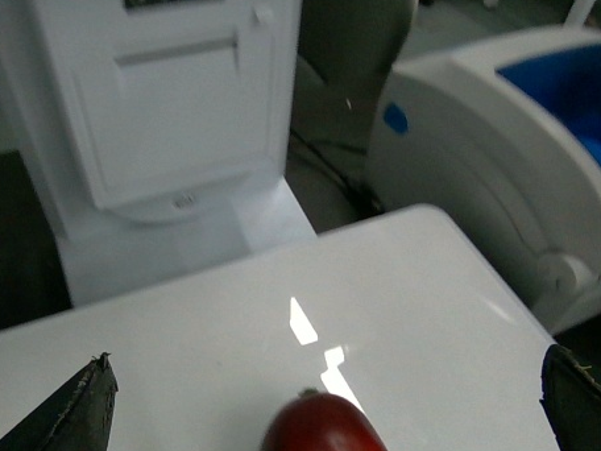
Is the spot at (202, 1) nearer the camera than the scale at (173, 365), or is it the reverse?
the spot at (202, 1)

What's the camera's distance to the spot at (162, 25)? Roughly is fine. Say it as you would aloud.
twenty-seven centimetres

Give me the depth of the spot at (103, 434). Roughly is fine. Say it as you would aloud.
nine centimetres

